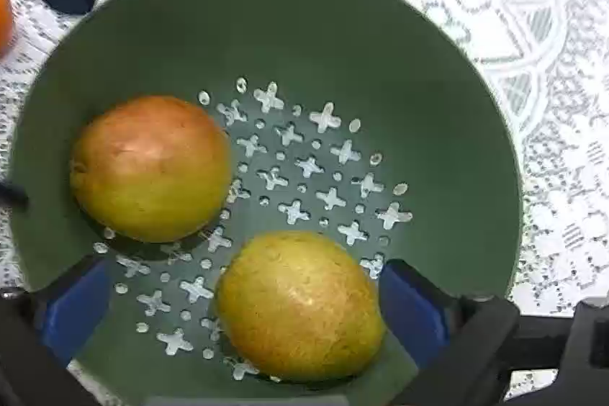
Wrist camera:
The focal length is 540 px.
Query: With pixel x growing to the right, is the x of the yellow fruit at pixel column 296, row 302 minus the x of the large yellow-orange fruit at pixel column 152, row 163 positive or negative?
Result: Positive
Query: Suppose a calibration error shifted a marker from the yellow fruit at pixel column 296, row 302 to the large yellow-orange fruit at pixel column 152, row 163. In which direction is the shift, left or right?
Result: Left
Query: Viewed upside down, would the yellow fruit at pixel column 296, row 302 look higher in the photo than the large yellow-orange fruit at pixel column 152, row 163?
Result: Yes
